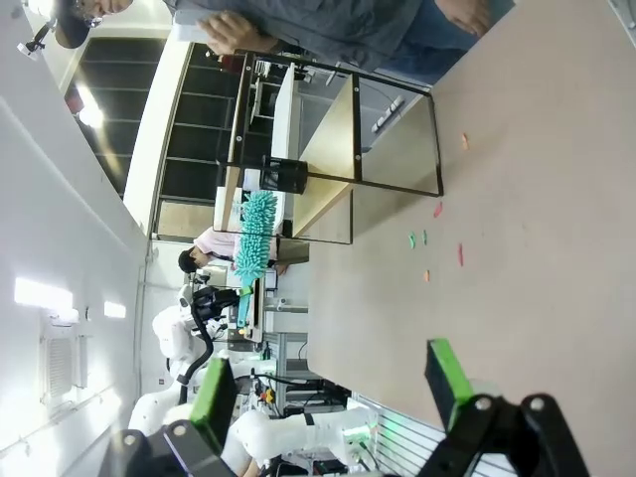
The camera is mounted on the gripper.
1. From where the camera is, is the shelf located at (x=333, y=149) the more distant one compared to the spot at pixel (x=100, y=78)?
No
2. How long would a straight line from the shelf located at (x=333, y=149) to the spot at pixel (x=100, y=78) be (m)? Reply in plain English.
Close to 6.59 metres.
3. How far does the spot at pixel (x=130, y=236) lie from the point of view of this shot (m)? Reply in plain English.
Approximately 4.70 metres.
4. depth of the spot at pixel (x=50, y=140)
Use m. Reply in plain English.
It's 2.21 metres away.
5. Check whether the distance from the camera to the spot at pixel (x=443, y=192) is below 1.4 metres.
Yes
